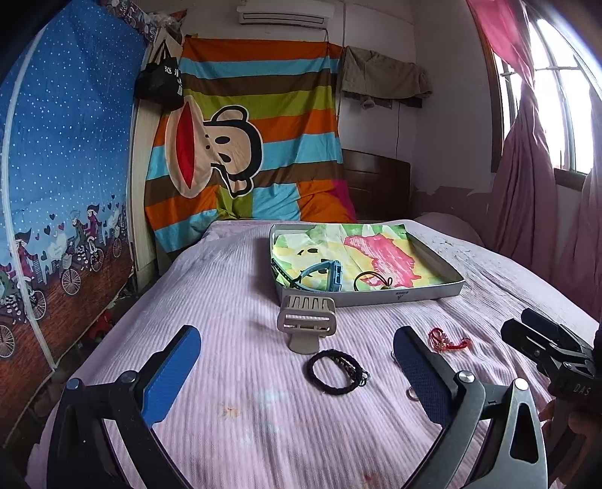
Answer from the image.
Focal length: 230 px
Operator: Which is farther from the spot the photo was taken from, the pink striped bedspread at (233, 376) or the spot at pixel (480, 215)?
Robot: the spot at pixel (480, 215)
Operator: How far away does the spot at pixel (411, 355) sit from the point where this was shot?
Robot: 3.4 inches
Operator: Is the spot at pixel (316, 299) out past 4.1 inches from the camera?
Robot: yes
Operator: How much more distant from the viewpoint is the spot at pixel (252, 287) than the spot at pixel (150, 312)?
Robot: 3.5 inches
Operator: Tell me the distance between the spot at pixel (480, 215) and the pink striped bedspread at (233, 376).
Robot: 56.9 inches
Operator: nearer the camera? the spot at pixel (439, 269) or the spot at pixel (421, 102)
Robot: the spot at pixel (439, 269)
Operator: Please give distance of the spot at pixel (150, 312) from the spot at pixel (316, 299).
Robot: 7.8 inches
